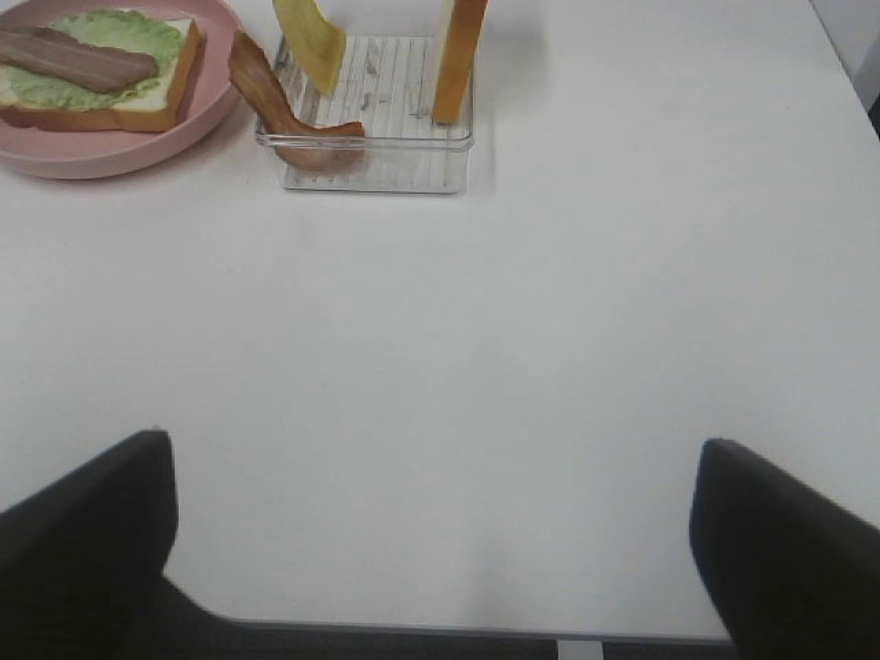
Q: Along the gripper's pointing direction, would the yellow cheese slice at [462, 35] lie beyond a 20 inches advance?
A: No
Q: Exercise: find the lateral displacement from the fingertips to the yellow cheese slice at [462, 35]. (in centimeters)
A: Right by 2.1 centimeters
